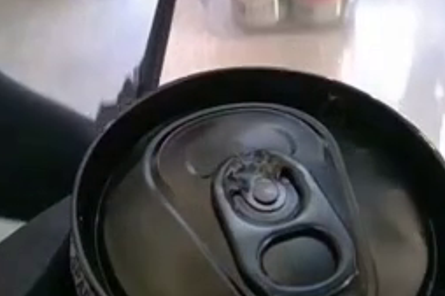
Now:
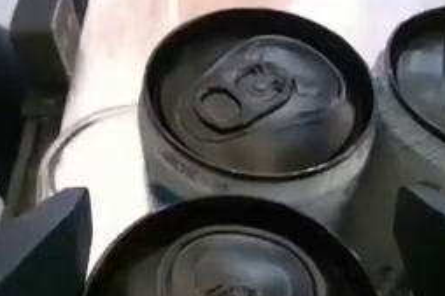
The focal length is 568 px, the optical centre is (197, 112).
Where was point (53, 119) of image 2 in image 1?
hidden
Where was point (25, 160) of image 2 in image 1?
hidden
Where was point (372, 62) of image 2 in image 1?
hidden
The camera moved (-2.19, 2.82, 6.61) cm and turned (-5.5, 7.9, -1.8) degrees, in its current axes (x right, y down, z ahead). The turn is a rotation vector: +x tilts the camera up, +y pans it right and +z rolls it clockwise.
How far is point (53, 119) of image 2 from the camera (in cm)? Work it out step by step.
Match in image 1: hidden, so can't triangulate
Depth ~ 31.7 cm
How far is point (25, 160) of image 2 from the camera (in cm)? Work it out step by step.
Match in image 1: hidden, so can't triangulate
Depth ~ 29.9 cm
